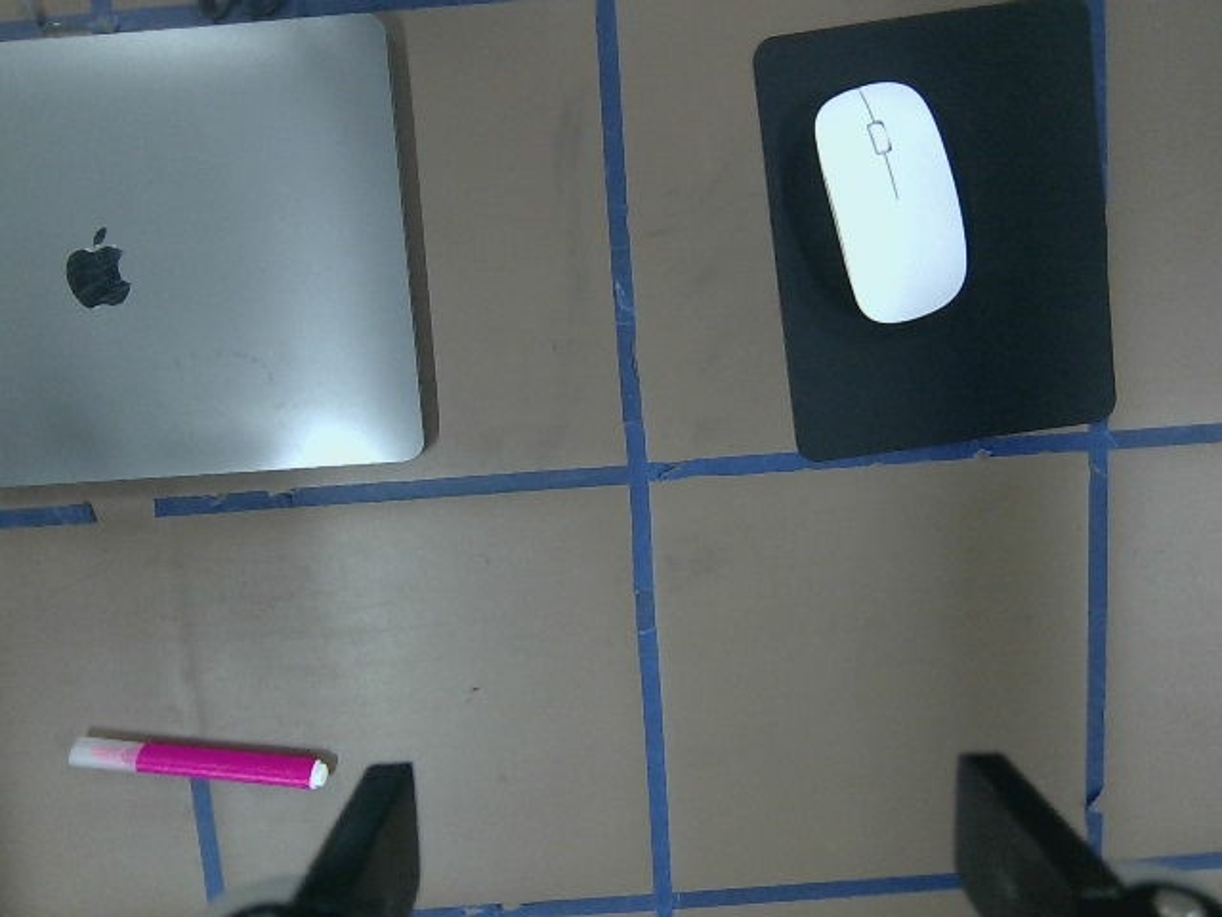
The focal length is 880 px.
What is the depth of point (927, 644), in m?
0.47
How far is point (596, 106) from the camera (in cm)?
43.1
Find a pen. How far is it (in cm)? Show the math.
Pixel: (201, 763)
Edges: (69, 750), (328, 774)
Size in pixels = √((328 - 69)² + (774 - 750)²) = 260 px
True size ≈ 13.8 cm
Depth = focal length × true size / size in pixels = 880 × 13.8 / 260 = 46.7 cm
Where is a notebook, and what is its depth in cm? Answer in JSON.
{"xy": [193, 251], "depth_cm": 43.3}
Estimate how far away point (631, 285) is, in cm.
44.3
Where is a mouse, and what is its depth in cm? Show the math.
Pixel: (888, 201)
Edges: (865, 85), (923, 316)
Size in pixels = √((923 - 865)² + (316 - 85)²) = 238 px
True size ≈ 11.3 cm
Depth = focal length × true size / size in pixels = 880 × 11.3 / 238 = 41.8 cm
